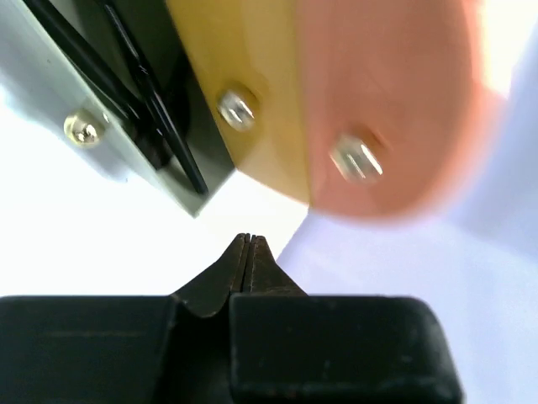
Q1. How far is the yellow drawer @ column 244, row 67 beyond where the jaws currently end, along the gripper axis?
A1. Roughly 79 millimetres

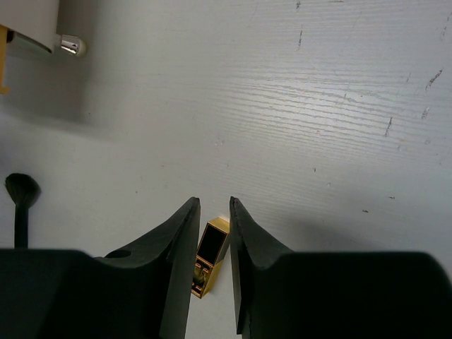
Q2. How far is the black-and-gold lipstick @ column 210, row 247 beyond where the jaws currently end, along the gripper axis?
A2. Roughly 28 millimetres

